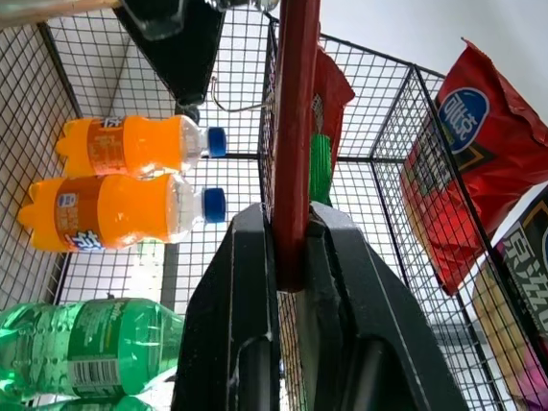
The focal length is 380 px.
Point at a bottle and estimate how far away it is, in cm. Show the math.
Pixel: (95, 213)
Edges: (17, 217), (224, 206)
Span in pixels = sqrt((224 - 17)**2 + (217 - 206)**2) = 207 px
True span ~ 16.3 cm
Depth = focal length * true span / span in pixels = 380 * 16.3 / 207 = 29.9 cm
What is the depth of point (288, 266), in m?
0.078
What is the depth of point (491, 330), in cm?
24.8
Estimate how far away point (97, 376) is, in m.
0.222
